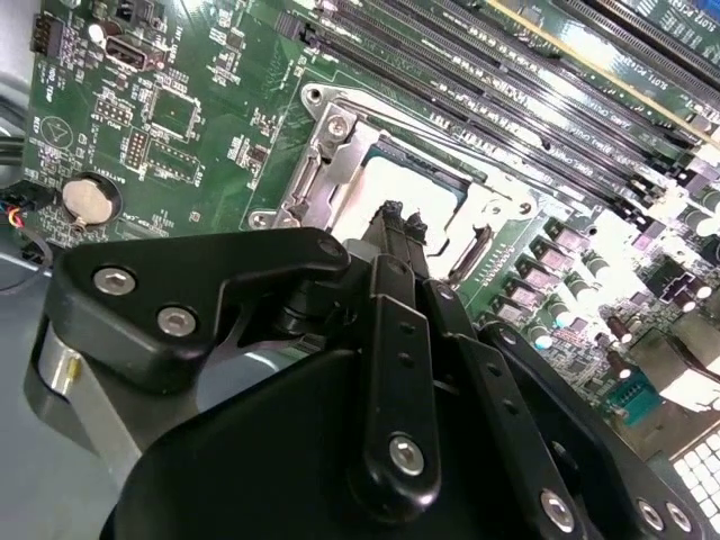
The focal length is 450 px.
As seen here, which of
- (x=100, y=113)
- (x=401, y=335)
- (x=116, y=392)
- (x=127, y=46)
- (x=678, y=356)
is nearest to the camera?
(x=116, y=392)

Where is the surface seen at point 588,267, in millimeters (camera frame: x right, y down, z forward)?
(100, 0, 192)

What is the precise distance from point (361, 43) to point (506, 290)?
11.9cm

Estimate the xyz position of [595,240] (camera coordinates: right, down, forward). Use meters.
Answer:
(0.101, -0.012, 0.188)

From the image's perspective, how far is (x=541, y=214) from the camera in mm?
183

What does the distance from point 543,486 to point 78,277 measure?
0.078m

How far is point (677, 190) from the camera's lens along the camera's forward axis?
16.0 centimetres

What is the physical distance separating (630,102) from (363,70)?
96mm

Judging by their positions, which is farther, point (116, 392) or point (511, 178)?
point (511, 178)

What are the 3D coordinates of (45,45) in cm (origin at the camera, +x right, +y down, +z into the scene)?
(-10.9, -7.7, 15.3)

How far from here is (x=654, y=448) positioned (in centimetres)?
20.9

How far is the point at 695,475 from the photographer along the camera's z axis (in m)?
0.190

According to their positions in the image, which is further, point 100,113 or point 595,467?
point 100,113

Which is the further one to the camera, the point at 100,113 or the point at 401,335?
the point at 100,113

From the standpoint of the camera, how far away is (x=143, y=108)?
168 millimetres

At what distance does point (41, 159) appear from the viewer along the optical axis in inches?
7.03

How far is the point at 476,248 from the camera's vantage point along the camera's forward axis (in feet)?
0.611

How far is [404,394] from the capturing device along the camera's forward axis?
7.3 centimetres

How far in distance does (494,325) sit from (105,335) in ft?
0.303

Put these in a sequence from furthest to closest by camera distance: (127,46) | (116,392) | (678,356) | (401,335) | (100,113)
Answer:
1. (678,356)
2. (100,113)
3. (127,46)
4. (401,335)
5. (116,392)

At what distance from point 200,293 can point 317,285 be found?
1.32 inches

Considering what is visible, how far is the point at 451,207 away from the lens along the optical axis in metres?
0.175

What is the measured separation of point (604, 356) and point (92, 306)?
0.225 m
